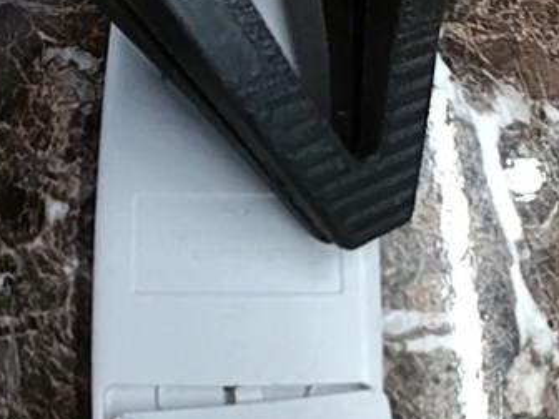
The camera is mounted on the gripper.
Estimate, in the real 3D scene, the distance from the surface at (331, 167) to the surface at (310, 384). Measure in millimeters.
Looks like 39 mm.
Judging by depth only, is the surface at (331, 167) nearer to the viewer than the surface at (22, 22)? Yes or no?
Yes.
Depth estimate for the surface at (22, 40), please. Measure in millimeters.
Approximately 129 mm.
